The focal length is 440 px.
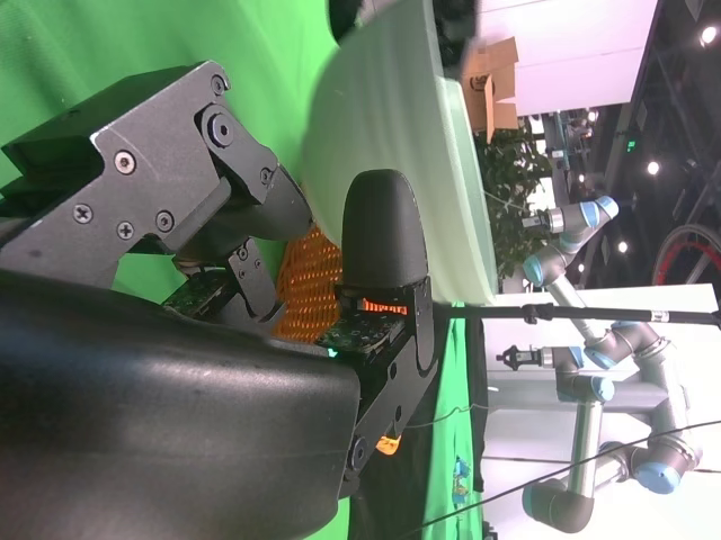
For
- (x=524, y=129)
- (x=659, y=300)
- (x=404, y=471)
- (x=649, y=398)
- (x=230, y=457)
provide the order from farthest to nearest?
(x=524, y=129) > (x=659, y=300) > (x=649, y=398) > (x=404, y=471) > (x=230, y=457)

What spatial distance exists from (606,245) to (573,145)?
1.236 m

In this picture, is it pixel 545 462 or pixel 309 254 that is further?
pixel 545 462

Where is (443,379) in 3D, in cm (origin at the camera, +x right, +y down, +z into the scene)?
(15.5, 22.3, 87.8)

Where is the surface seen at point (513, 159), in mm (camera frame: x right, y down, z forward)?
(1323, -988, 3933)

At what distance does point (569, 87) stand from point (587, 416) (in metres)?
1.907

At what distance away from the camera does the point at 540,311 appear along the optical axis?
2.802 feet

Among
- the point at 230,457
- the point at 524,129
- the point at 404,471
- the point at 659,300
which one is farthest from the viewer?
the point at 524,129

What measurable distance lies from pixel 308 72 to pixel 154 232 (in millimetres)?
462

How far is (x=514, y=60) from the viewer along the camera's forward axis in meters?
2.138

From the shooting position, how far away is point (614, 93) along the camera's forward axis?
2.421 metres

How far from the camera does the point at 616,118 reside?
4830 mm

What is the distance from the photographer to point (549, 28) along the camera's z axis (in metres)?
2.170

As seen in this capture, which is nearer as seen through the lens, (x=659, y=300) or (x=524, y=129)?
(x=659, y=300)

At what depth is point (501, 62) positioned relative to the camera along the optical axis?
7.052 ft

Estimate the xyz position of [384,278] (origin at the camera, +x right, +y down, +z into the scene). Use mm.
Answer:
(6, 3, 147)

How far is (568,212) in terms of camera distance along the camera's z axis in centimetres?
122.3

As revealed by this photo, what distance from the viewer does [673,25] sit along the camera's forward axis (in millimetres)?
3952

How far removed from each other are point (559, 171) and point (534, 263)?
412.4cm

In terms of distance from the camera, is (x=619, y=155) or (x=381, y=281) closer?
(x=381, y=281)

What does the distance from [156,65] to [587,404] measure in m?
1.395

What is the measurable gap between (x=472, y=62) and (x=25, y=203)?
2.426 metres

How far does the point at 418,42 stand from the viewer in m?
0.202
